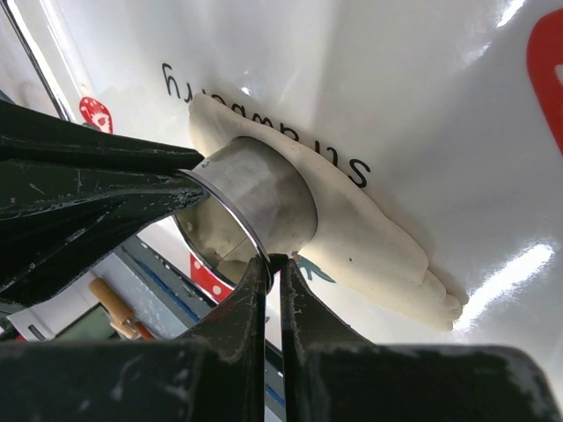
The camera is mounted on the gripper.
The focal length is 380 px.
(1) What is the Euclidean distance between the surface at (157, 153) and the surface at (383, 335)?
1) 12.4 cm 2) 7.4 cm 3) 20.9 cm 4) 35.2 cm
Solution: 1) 12.4 cm
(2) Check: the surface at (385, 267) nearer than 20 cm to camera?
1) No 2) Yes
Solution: 2) Yes
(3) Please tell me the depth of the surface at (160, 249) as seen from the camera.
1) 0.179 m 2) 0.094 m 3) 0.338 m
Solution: 3) 0.338 m
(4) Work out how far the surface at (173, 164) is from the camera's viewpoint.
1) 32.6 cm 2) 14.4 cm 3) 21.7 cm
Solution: 2) 14.4 cm
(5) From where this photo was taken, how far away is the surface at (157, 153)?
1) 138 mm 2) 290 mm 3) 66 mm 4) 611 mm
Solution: 1) 138 mm
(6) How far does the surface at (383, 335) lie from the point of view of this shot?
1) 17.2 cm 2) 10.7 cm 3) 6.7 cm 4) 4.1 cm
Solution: 1) 17.2 cm
